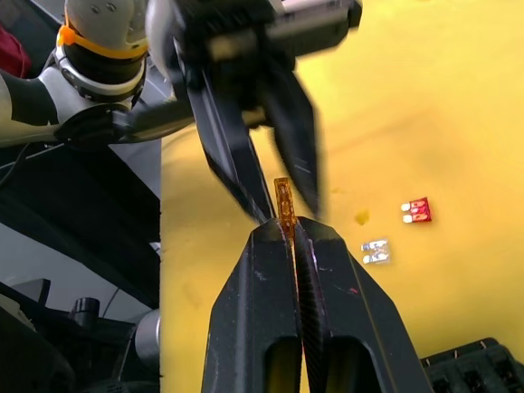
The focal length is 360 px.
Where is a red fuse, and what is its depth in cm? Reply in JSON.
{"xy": [416, 211], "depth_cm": 25.0}
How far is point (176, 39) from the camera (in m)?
0.139
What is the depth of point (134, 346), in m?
0.416
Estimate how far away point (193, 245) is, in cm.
31.9
